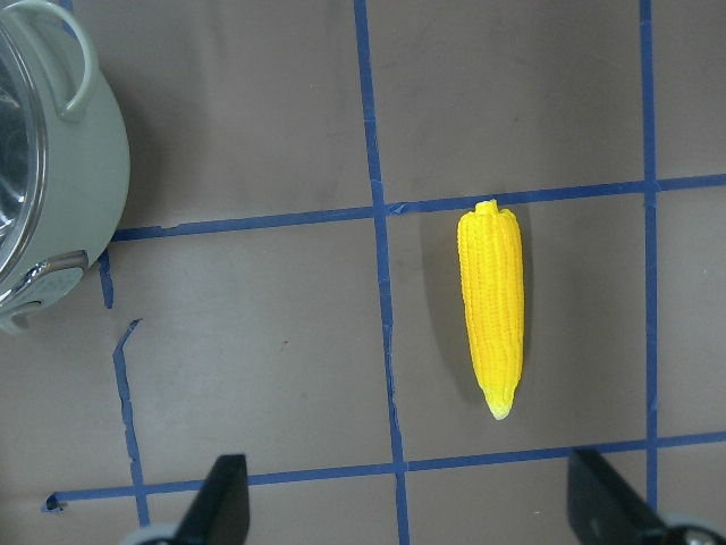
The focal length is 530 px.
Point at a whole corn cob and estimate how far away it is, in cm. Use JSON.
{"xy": [491, 308], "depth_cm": 42.6}
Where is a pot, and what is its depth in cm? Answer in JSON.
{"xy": [96, 170], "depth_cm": 36.8}
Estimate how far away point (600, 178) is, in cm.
45.6
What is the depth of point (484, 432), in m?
0.490
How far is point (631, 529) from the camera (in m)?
0.111
